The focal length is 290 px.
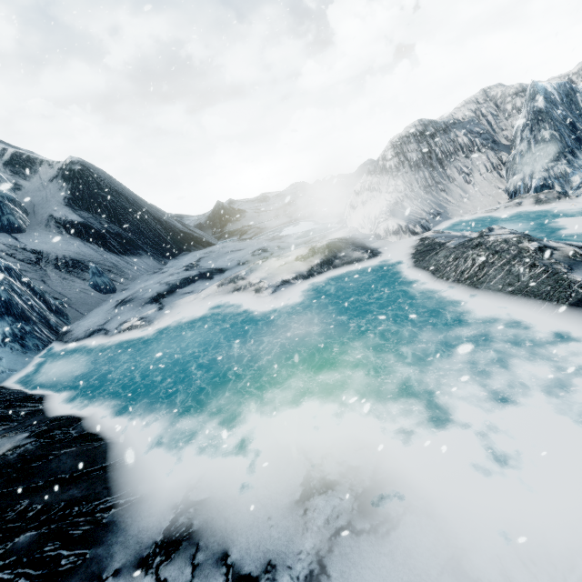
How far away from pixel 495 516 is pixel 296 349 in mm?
5167

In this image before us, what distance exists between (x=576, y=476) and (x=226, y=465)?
15.9 ft

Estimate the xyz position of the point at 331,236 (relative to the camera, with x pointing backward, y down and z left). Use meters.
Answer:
(-17.91, -3.33, -2.49)

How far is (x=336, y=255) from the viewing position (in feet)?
43.2

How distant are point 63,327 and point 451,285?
17832 mm

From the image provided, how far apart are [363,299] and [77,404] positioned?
9.06 m

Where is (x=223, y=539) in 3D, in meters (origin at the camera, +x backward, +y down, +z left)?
(-3.73, 3.19, 0.87)

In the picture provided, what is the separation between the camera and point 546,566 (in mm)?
2896

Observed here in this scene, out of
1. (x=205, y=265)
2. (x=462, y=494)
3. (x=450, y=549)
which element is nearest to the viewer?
(x=450, y=549)

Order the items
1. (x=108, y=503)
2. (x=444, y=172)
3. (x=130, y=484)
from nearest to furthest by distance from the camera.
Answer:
(x=108, y=503) → (x=130, y=484) → (x=444, y=172)

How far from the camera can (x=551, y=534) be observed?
3133 millimetres

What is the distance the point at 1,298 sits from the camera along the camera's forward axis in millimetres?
13711

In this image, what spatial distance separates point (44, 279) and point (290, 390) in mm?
18983

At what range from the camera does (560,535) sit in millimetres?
3109

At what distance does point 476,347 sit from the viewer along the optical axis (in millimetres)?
6105

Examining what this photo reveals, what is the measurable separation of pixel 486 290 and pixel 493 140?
49.9 feet

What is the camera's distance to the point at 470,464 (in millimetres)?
4016

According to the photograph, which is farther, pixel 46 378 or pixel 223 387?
pixel 46 378

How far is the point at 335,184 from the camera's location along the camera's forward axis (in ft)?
179

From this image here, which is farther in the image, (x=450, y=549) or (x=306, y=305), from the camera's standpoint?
(x=306, y=305)

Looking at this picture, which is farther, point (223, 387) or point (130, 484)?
point (223, 387)

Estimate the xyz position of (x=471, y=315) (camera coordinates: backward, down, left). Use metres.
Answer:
(-7.13, 0.59, -4.42)

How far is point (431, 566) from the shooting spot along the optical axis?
10.0 ft
